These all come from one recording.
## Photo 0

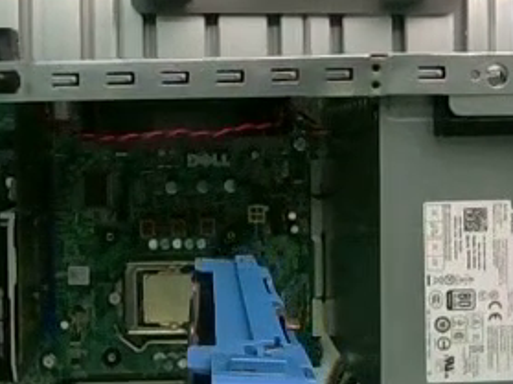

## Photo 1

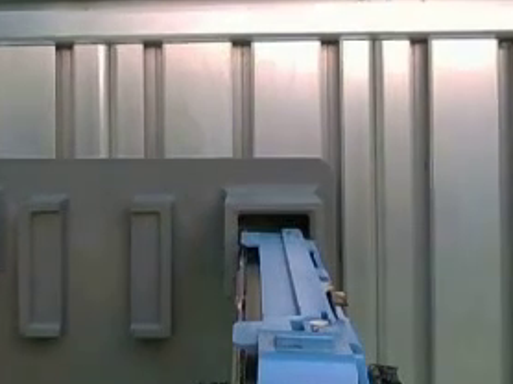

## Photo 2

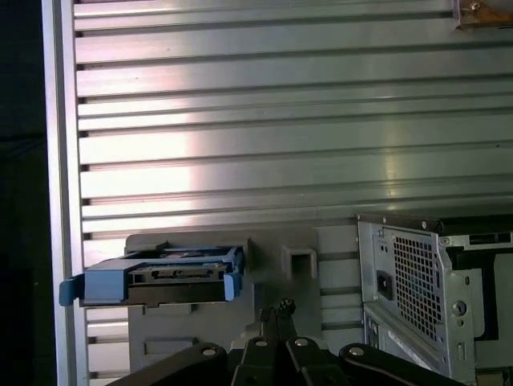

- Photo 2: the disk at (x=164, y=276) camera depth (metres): 0.212
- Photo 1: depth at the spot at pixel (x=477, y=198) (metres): 0.331
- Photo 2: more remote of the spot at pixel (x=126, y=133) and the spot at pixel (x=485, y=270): spot at pixel (x=126, y=133)
